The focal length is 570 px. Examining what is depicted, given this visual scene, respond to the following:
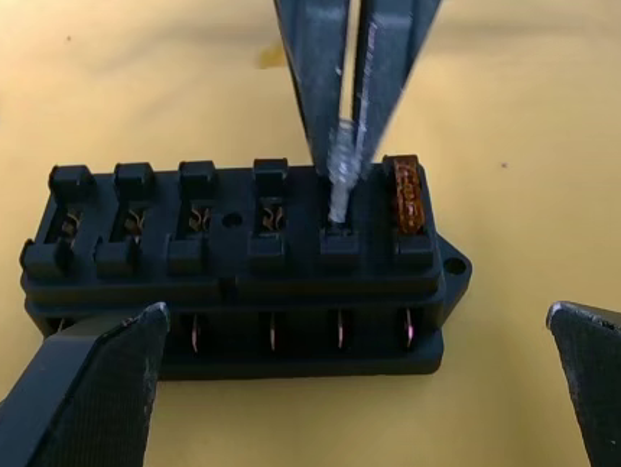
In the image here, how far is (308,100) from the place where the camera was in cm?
11.0

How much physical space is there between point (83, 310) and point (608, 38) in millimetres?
204

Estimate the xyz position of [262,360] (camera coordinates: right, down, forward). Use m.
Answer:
(-0.011, 0.028, 0.124)

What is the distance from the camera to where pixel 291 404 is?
126 millimetres

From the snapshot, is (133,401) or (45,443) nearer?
(45,443)

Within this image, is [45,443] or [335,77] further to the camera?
[335,77]

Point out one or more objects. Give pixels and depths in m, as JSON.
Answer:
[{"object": "amber fuse", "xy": [405, 194], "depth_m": 0.121}]

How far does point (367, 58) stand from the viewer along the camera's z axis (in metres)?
0.108

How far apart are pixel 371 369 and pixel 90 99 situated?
0.449 ft

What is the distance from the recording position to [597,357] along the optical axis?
8.5cm

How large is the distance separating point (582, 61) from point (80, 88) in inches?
6.94

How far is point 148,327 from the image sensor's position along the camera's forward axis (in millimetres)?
93

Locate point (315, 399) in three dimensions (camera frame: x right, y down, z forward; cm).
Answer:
(0.1, 3.8, 12.6)

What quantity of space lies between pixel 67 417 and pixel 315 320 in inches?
2.56

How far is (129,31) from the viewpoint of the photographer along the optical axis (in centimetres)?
22.2

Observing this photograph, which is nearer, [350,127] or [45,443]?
[45,443]

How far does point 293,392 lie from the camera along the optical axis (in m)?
0.127

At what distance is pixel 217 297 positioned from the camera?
11.7 centimetres
